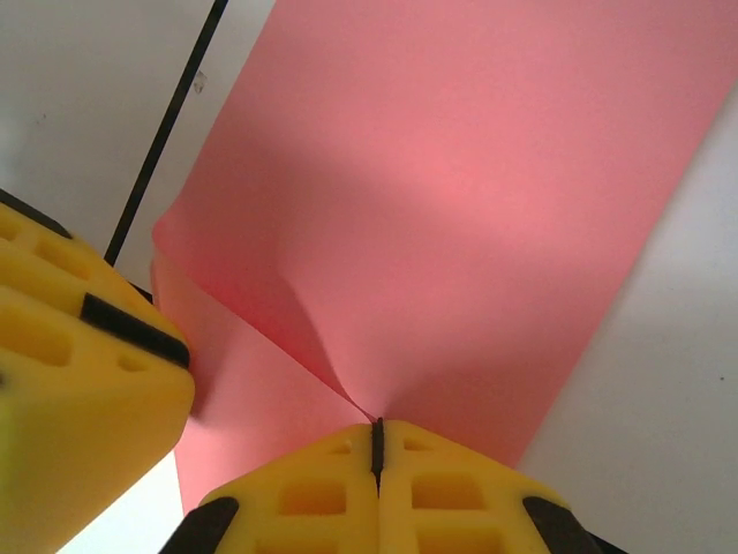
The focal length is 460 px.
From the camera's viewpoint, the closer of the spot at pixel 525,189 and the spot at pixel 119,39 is the spot at pixel 525,189.
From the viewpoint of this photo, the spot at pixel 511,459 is 9 cm away.
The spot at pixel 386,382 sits 10 cm from the camera.
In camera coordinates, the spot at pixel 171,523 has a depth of 11 cm.
